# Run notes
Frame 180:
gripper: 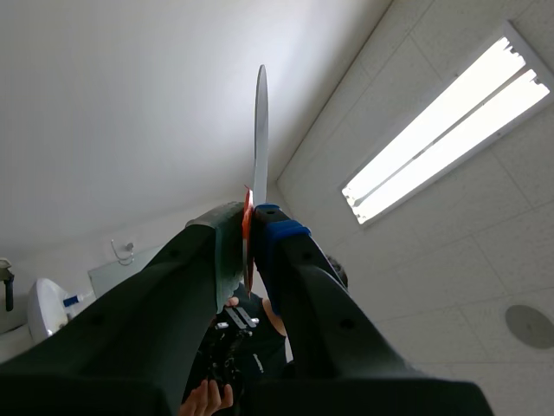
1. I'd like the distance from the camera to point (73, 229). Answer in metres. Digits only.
2.06
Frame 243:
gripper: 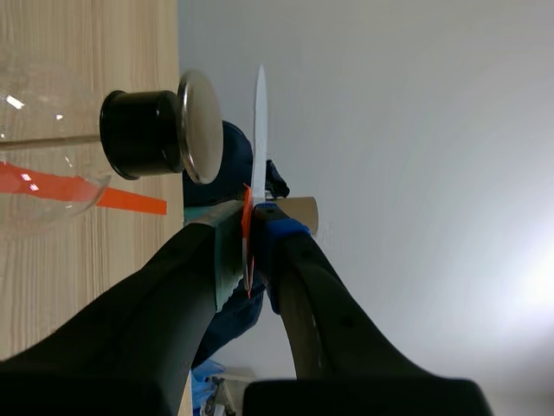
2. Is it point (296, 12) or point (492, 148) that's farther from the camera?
point (492, 148)
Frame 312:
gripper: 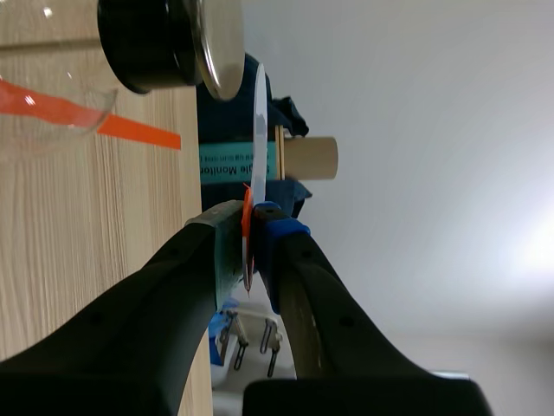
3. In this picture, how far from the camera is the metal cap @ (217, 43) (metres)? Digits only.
0.11
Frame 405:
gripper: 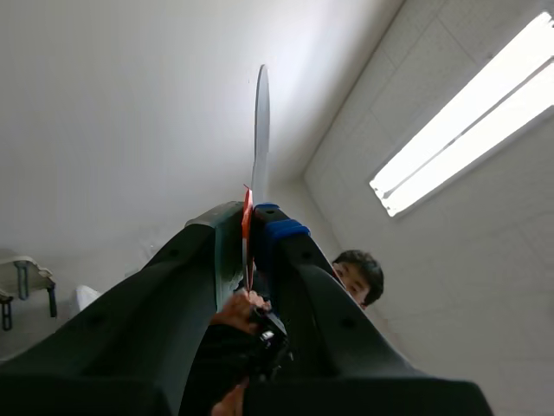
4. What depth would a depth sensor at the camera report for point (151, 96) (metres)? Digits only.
1.31
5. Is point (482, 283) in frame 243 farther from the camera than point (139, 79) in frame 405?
Yes
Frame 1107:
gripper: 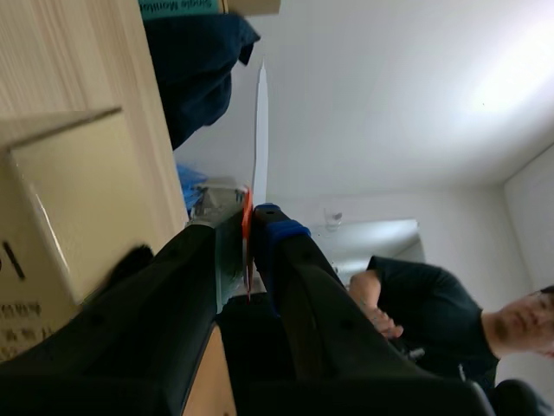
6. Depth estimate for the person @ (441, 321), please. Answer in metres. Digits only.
0.93
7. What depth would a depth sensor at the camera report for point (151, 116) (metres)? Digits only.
0.50
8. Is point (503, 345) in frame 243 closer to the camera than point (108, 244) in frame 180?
Yes
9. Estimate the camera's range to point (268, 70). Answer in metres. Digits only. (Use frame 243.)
0.96
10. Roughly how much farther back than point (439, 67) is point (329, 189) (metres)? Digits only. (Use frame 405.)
1.06
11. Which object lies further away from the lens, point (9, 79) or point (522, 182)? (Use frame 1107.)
point (522, 182)
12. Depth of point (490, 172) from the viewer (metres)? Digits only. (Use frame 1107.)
2.28
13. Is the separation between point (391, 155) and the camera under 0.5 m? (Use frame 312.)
No
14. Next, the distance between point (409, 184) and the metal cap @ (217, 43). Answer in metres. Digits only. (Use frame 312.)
1.25
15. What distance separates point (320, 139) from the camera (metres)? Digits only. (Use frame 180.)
2.19
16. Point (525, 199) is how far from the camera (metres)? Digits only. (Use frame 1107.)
2.25
